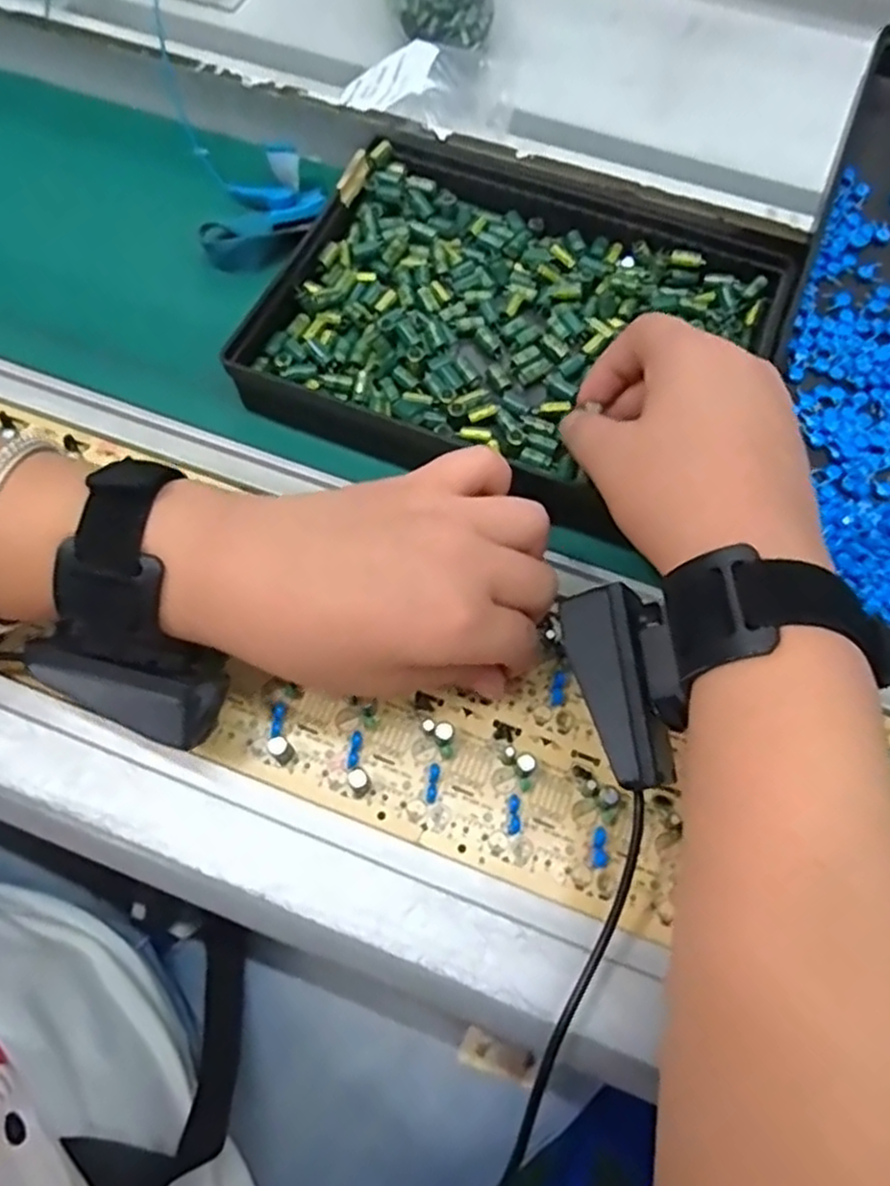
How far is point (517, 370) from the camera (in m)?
0.343
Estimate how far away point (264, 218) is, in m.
0.372
